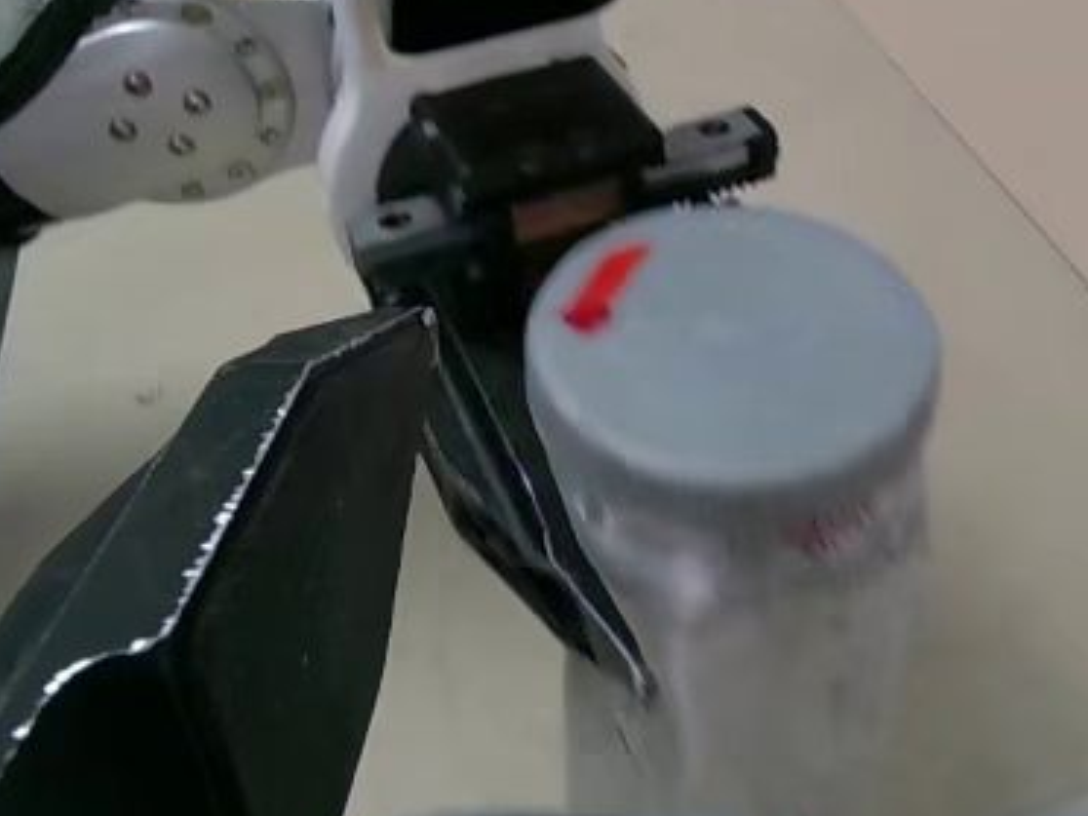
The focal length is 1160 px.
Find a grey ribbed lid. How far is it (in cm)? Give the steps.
Position in the image: (756, 378)
Edge pixels: (527, 364), (937, 364)
Span in the image = 937 - 527 = 410 px
Real span ~ 4.6 cm
Distance from the camera = focal length * real span / span in the image = 1160 * 4.6 / 410 = 13.0 cm
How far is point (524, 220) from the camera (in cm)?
18.7
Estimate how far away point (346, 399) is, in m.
0.08
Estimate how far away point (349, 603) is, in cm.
7.8
